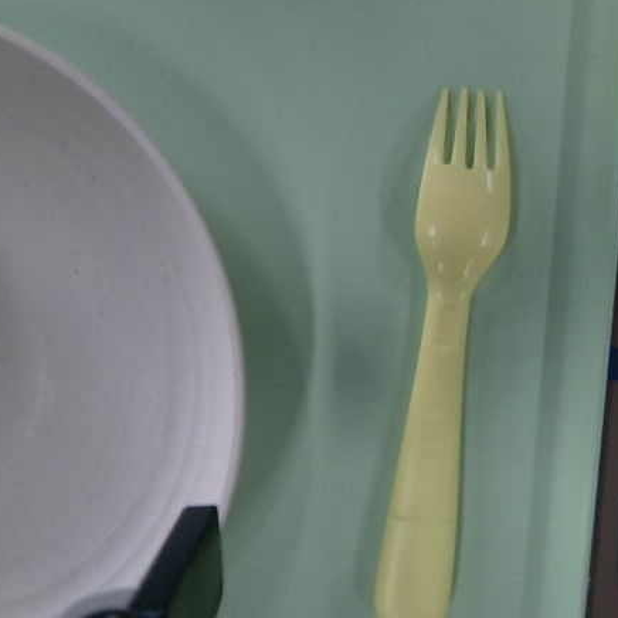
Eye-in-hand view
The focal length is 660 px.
1. Left/right offset of the fork @ [464, 199] with respect to the end effector (inches)?
0.6 inches right
2. With respect to the gripper, is the plate @ [78, 387] located on the left or on the right?
(A) right
(B) left
(B) left
3. How far does the TCP still need to travel forward to reach the level of the fork @ [464, 199]?
(A) 1.1 inches
(B) 1.6 inches
(A) 1.1 inches
4. How far must you still advance to be level with the plate @ [78, 387] (inches)?
1.1 inches
